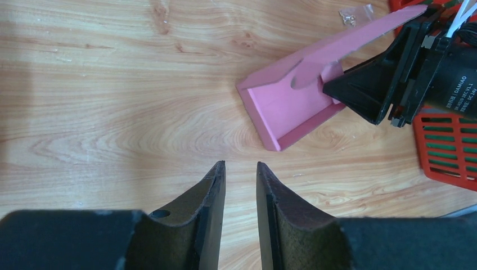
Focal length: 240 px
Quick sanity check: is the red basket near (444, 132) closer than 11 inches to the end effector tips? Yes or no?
no

